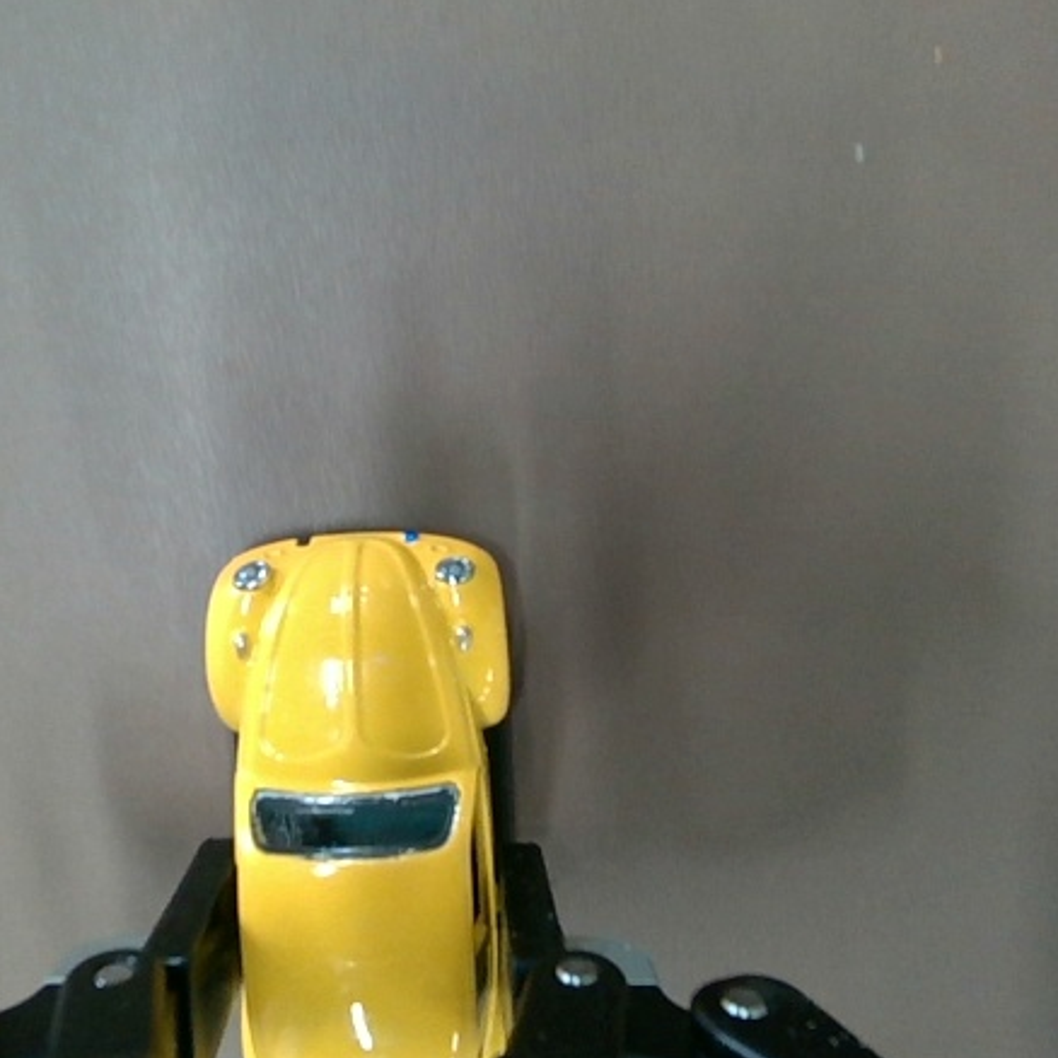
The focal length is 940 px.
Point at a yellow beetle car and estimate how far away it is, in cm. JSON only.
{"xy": [358, 672], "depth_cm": 13.5}
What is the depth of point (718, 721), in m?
0.160
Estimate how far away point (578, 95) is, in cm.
14.6
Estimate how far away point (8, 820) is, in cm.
16.5
